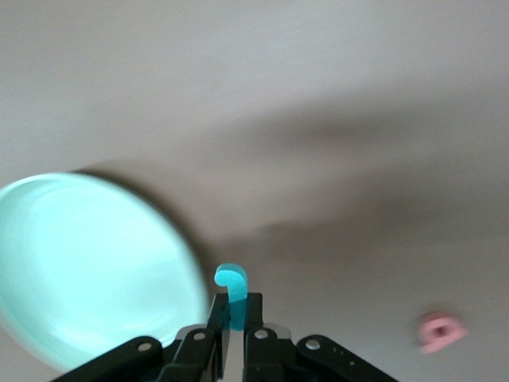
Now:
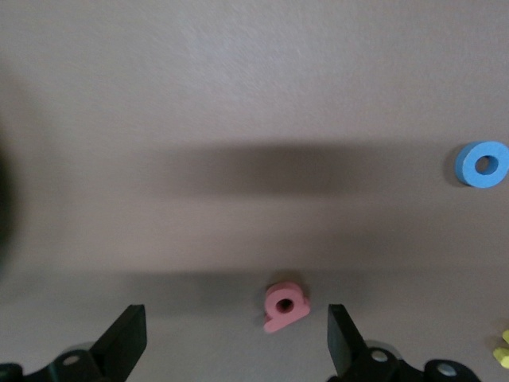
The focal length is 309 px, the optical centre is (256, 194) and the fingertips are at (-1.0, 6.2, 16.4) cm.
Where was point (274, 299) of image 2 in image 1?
[430, 327]
